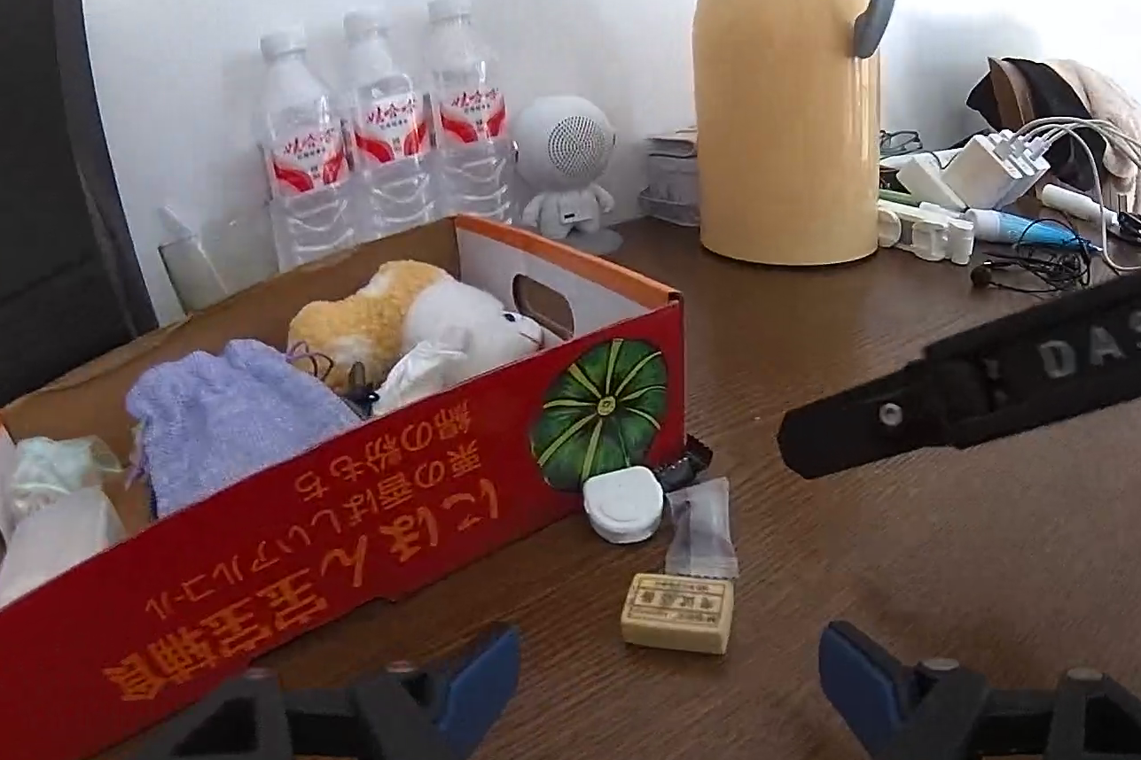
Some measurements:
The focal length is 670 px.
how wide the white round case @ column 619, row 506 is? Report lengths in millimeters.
Roughly 28 mm.

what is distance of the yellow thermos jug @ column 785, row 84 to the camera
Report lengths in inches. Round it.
Roughly 15 in.

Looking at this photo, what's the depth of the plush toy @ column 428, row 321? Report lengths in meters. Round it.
Roughly 0.31 m.

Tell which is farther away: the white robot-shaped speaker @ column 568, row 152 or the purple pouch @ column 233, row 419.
The white robot-shaped speaker.

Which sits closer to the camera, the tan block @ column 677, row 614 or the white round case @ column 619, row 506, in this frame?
The tan block.

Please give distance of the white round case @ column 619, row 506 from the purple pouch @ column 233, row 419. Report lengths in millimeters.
Roughly 165 mm.

